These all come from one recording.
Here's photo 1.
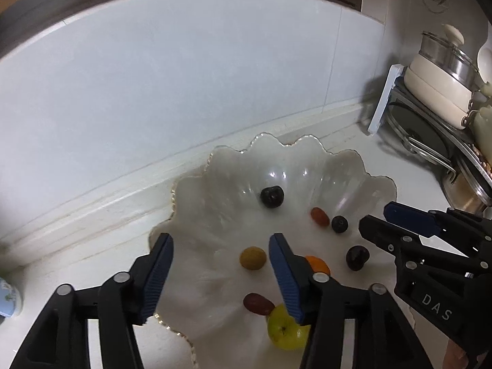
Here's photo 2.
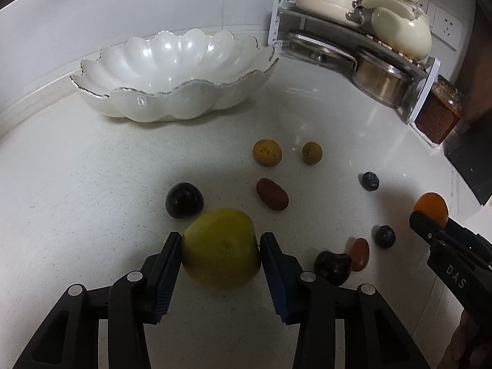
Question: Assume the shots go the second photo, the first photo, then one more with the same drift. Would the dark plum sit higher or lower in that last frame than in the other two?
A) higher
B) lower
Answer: B)

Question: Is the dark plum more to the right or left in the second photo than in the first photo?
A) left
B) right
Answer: A)

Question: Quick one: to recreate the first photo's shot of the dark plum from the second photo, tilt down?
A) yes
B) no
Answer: B)

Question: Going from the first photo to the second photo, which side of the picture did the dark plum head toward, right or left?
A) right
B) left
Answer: B)

